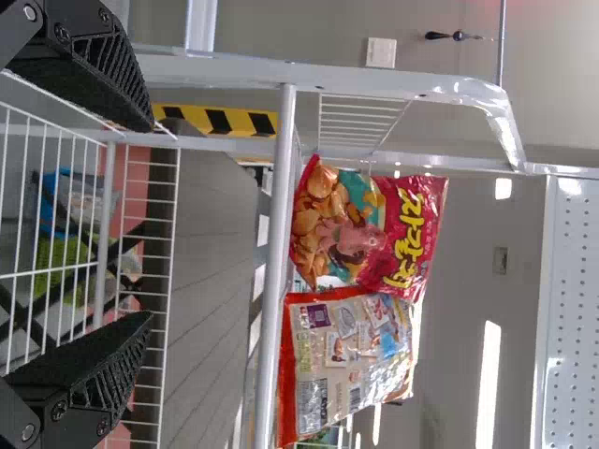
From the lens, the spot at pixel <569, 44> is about 146.1 centimetres away.
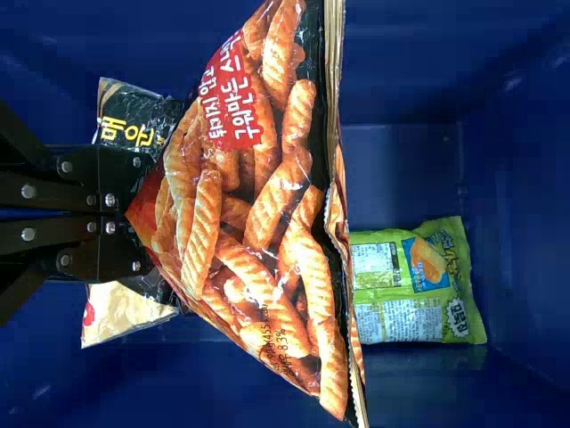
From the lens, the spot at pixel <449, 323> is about 22.8 centimetres away.
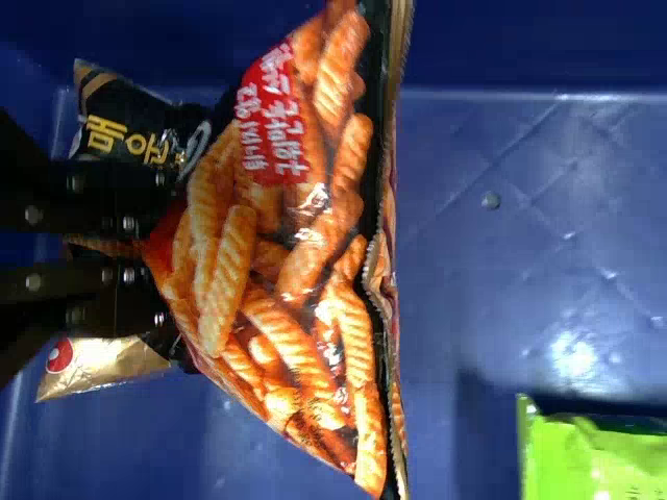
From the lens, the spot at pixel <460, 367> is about 18.8 centimetres away.
